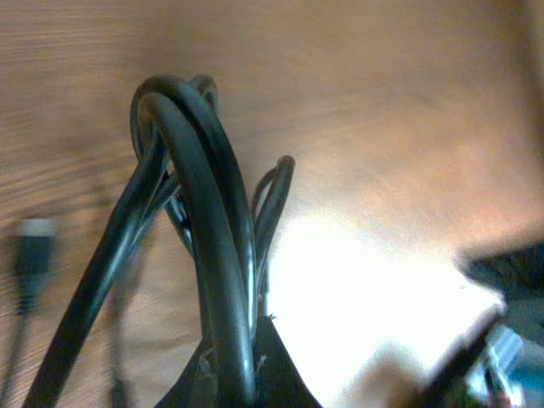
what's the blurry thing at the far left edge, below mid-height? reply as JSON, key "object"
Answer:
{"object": "cable connector with a dark body and a light tip"}
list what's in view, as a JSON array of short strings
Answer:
["bundled black cable", "blurry black cable with a connector that has a light tip", "brown wood-look surface", "bright glare on the surface", "blurry dark object at the right edge"]
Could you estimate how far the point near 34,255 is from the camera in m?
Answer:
0.199 m
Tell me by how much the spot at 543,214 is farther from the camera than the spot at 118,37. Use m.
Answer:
0.454 m
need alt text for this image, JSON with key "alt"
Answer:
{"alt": "Close-up of a looped bundle of black cable over a blurry brown wood-look surface with bright glare"}
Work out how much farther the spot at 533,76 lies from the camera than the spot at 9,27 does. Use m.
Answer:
0.493 m
